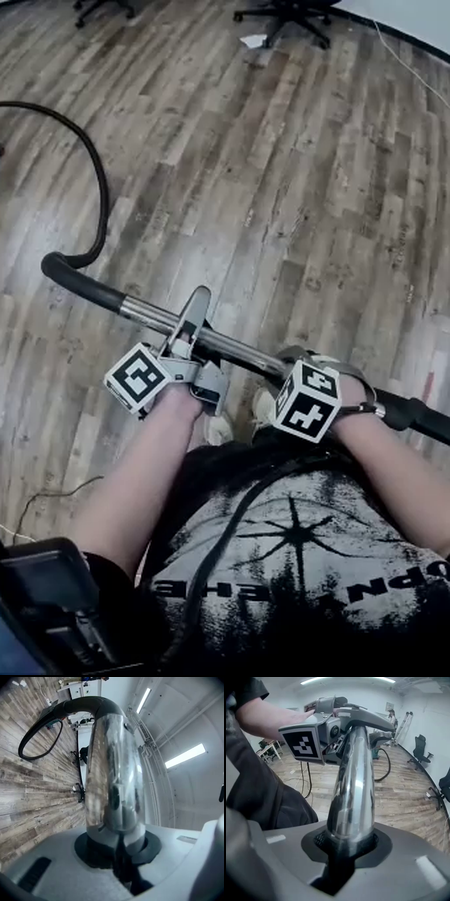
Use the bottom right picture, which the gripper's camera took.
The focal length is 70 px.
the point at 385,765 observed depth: 134 centimeters
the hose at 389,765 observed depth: 132 centimeters
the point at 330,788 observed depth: 112 centimeters
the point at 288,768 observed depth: 168 centimeters
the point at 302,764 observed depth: 167 centimeters
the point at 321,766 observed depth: 150 centimeters
